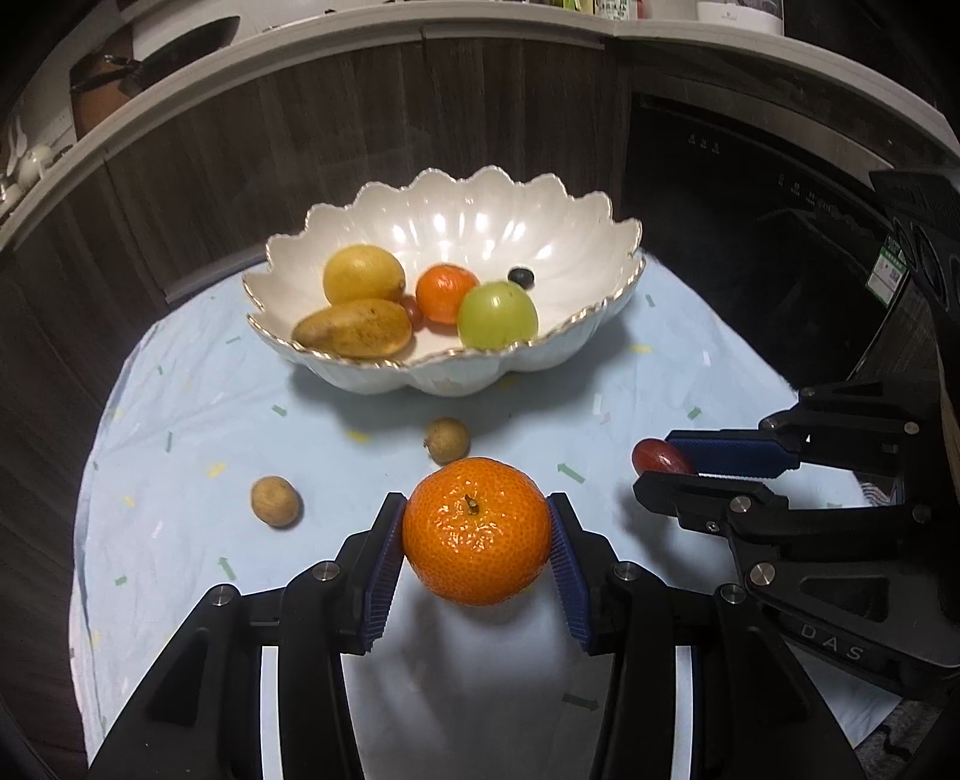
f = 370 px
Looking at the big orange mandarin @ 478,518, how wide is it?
approx. 4.3 cm
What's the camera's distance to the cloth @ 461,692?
approx. 11.9 cm
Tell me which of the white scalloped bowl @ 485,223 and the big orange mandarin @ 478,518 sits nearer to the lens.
the big orange mandarin
